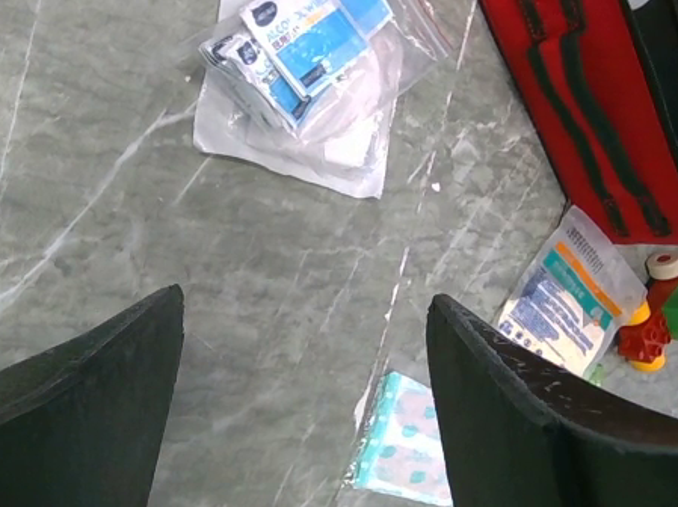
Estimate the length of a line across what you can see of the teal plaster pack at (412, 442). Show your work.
True size ≈ 6.6 cm
Opposite edges: (400, 496), (426, 386)
Apparent size = √((426 − 400)² + (496 − 386)²) = 113 px
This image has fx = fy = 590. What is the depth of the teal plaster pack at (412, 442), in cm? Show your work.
Distance = focal length × true size ÷ apparent size = 590 × 6.6 ÷ 113 = 34.5 cm
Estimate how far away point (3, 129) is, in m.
0.23
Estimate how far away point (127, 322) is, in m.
0.12
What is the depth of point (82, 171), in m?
0.25
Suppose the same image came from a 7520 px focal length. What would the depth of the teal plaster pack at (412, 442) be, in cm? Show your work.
Distance = focal length × true size ÷ apparent size = 7520 × 6.6 ÷ 113 = 439.2 cm
